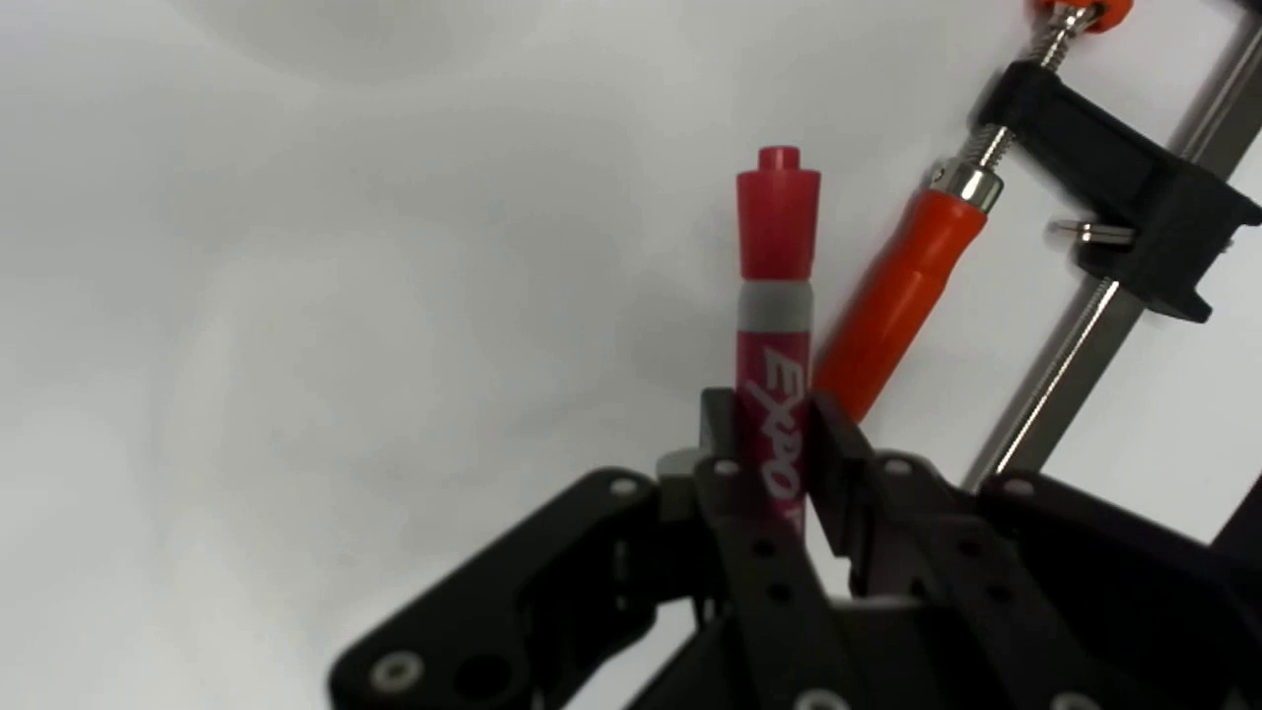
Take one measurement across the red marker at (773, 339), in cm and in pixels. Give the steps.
Physical span ~ 1.6 cm
Endpoints: (738, 339), (810, 339)
Span in the image = 810 - 738 = 72 px
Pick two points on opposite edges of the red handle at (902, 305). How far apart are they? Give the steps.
Physical span ~ 2.2 cm
Endpoints: (866, 283), (925, 319)
Span in the image = sqrt((925 - 866)**2 + (319 - 283)**2) = 69 px
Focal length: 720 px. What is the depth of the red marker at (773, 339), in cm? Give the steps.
Depth = focal length * physical span / span in the image = 720 * 1.6 / 72 = 16.0 cm
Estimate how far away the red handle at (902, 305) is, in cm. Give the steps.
Depth = focal length * physical span / span in the image = 720 * 2.2 / 69 = 23.0 cm
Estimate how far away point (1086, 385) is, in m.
0.27
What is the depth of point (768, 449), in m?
0.16
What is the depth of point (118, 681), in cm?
25.8
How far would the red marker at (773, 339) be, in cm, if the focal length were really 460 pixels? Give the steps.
Depth = focal length * physical span / span in the image = 460 * 1.6 / 72 = 10.2 cm
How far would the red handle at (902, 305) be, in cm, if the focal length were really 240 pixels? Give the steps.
Depth = focal length * physical span / span in the image = 240 * 2.2 / 69 = 7.7 cm
